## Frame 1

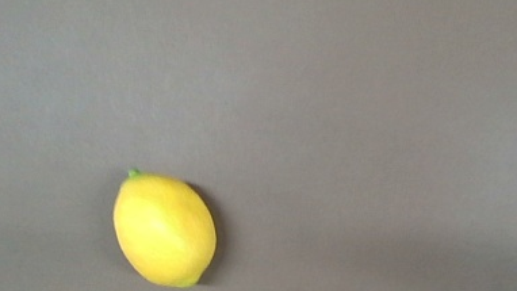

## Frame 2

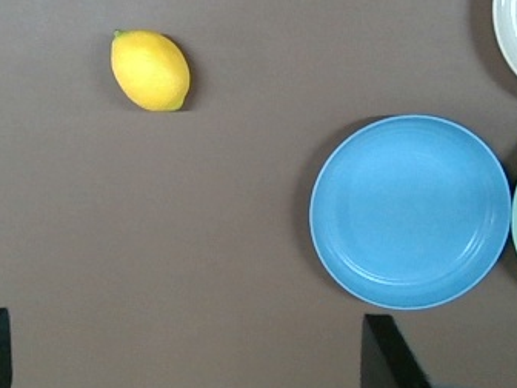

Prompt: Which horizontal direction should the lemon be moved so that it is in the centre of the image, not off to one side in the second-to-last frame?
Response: right

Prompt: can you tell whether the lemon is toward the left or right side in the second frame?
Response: left

